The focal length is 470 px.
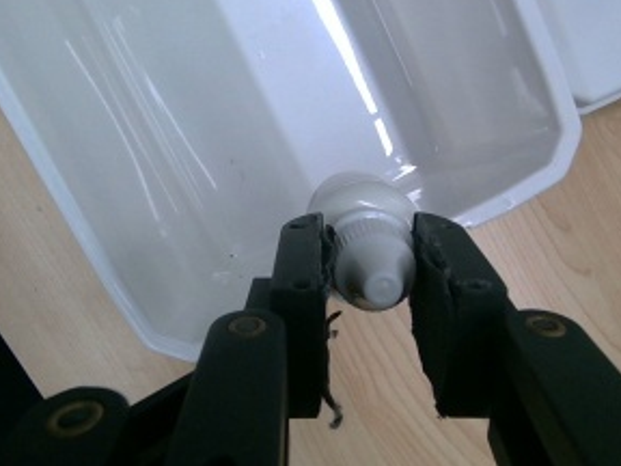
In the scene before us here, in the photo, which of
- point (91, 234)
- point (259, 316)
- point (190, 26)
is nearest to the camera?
point (259, 316)

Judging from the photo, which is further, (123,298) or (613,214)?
(613,214)

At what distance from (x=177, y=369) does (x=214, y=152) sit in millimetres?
141

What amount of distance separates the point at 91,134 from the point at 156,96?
1.75 inches

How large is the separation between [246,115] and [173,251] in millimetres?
94

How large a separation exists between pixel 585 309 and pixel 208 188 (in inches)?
10.15

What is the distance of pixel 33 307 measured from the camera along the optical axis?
29.8 cm

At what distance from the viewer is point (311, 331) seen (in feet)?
0.263

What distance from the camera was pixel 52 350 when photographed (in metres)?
0.302

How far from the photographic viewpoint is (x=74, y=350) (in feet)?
0.990

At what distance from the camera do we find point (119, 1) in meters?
0.272

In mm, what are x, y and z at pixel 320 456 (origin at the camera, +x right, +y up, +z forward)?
(7, -150, 313)

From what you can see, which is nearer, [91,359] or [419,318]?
[419,318]

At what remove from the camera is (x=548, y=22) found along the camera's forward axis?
0.819 ft

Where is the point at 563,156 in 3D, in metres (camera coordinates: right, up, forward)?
(0.091, 0.027, 0.163)

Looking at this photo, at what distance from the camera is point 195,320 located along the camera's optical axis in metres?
0.195

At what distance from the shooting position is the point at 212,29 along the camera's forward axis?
0.903 feet

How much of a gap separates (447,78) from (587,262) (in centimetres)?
15.2

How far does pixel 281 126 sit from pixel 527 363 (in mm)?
240

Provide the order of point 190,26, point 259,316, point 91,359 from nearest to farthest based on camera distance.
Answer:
point 259,316 < point 190,26 < point 91,359

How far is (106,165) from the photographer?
28.2 cm

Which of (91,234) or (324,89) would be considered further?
(324,89)

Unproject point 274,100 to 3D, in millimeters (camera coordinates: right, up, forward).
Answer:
(-21, 80, 281)
